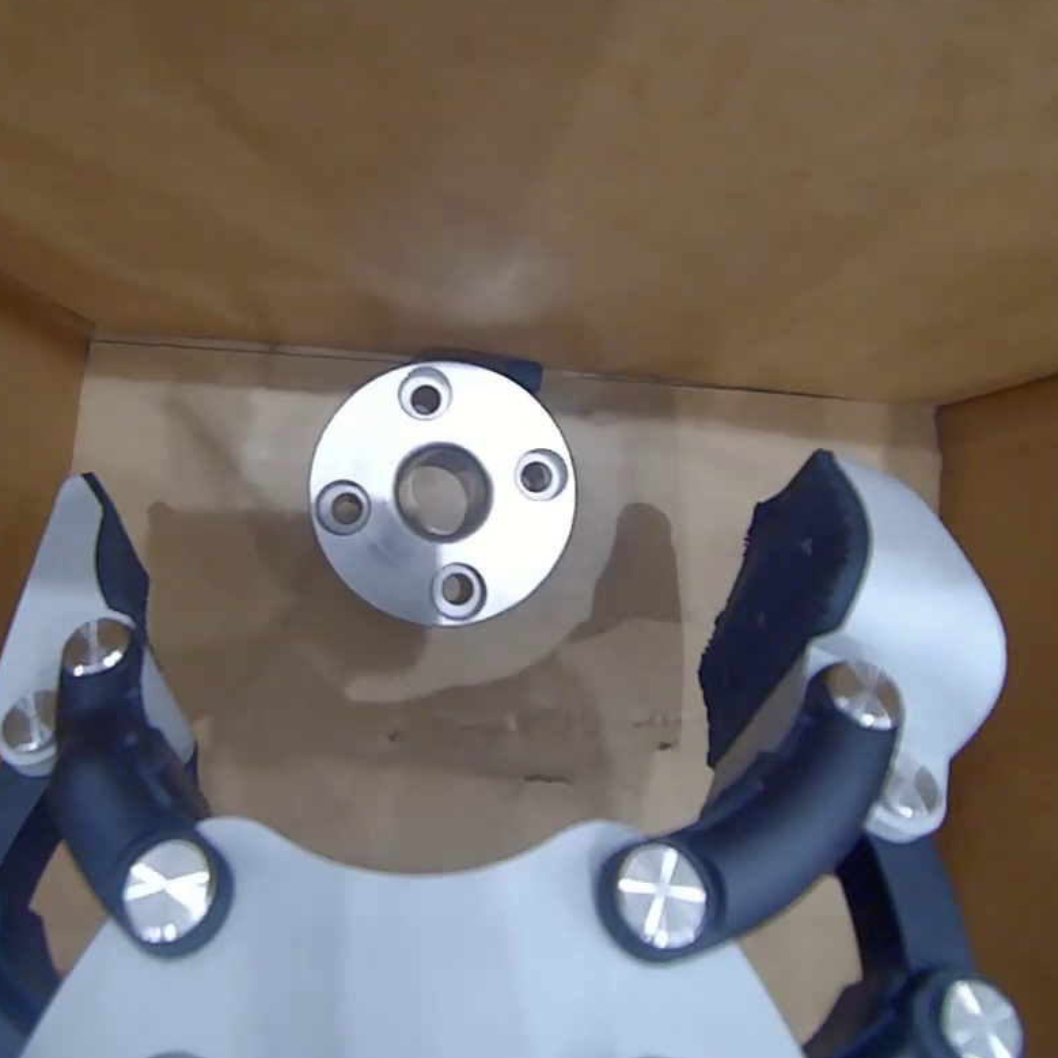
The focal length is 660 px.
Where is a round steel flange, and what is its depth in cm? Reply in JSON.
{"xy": [443, 497], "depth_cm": 15.8}
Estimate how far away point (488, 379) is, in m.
0.141
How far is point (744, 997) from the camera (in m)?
0.051
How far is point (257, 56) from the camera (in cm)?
6.1
